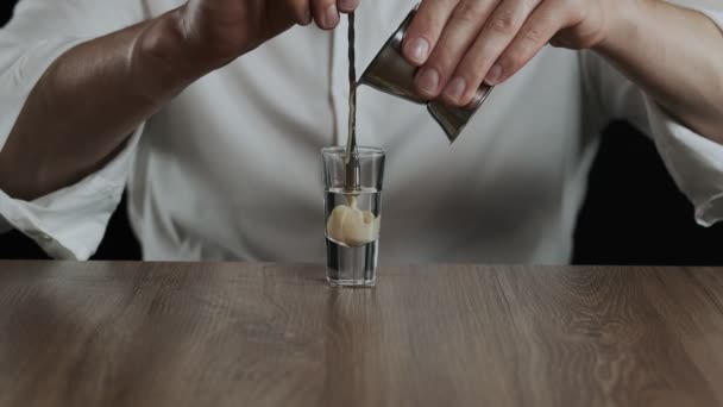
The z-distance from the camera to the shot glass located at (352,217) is 94.1 centimeters.
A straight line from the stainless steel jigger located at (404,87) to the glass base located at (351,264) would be 12.5 centimeters long.
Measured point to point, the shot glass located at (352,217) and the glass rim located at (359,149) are 4.9 centimeters apart.
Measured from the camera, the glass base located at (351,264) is 95.3 centimeters away.
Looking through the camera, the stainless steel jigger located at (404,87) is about 92.0 centimeters away.
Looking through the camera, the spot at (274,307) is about 91.1 centimeters away.
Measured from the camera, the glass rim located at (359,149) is 95.8 centimeters away.
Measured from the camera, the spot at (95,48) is 113.1 centimeters away.
